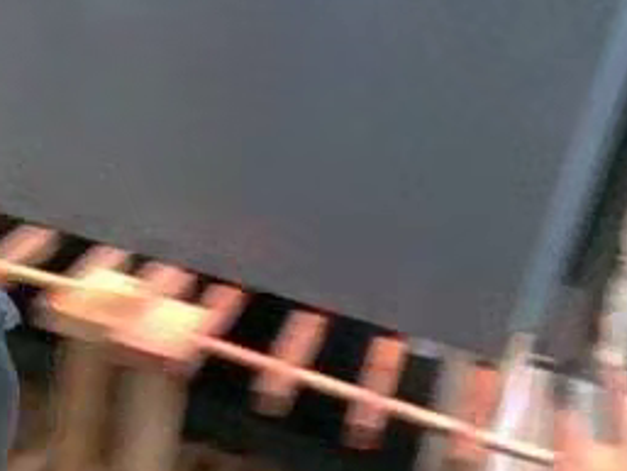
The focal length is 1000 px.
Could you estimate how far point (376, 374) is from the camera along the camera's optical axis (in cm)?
47.4

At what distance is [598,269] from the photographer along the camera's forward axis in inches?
17.81

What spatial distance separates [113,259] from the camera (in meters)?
0.477

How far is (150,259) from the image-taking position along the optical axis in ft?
1.566

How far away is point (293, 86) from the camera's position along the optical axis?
1.372 feet

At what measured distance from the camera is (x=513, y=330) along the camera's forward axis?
451 millimetres

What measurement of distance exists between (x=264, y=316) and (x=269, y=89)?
0.428ft

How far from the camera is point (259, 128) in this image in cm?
43.0

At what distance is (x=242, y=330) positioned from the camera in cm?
50.2

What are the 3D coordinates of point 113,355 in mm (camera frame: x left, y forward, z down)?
(90, 439, 54)

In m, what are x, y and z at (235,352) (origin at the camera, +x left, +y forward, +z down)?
(0.036, 0.463, 0.056)

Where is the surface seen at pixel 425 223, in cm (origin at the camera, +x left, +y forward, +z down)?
(-4.9, 43.3, -0.5)

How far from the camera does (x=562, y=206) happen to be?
0.419 meters
